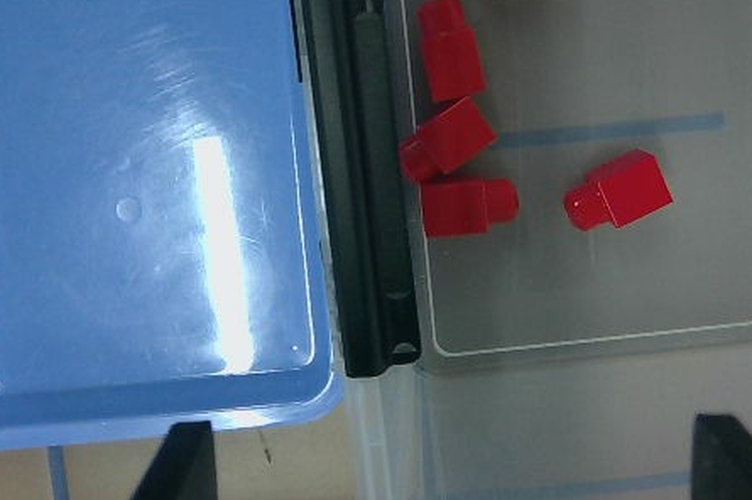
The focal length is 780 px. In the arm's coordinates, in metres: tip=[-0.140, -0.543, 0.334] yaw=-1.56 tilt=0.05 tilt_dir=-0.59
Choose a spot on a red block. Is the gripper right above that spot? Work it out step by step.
Red block: pixel (622, 191)
Where the gripper would land: (410, 262)
Error right in the image ~ 0.131 m
Error up in the image ~ 0.012 m
Image right, in the arm's axes = (cos(yaw), sin(yaw)) = (cos(-1.56), sin(-1.56)) = (0.011, -1.000)
Image up, in the arm's axes = (-sin(yaw), cos(yaw)) = (1.000, 0.011)
Move = error right * image right + error up * image up = 0.131 * (0.011, -1.000) + 0.012 * (1.000, 0.011) = (0.013, -0.131) m
Target = tip + move = (-0.140, -0.543) + (0.013, -0.131) = (-0.127, -0.674) m
Distance to move = sqrt(0.013**2 + (-0.131)**2) = 0.132 m
Lined up (within 0.02 m)? 0.132 >= 0.02, so no
